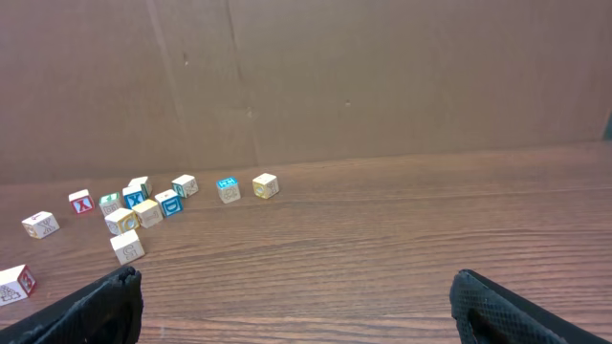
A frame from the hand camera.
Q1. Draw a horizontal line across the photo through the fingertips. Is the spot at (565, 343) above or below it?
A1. below

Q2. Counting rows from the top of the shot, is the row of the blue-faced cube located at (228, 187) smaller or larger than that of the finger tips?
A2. smaller

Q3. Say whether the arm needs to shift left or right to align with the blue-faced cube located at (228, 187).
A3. left

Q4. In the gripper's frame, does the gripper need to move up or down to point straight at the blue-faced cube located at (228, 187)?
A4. down

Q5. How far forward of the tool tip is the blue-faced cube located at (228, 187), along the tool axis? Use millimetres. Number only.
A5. 378

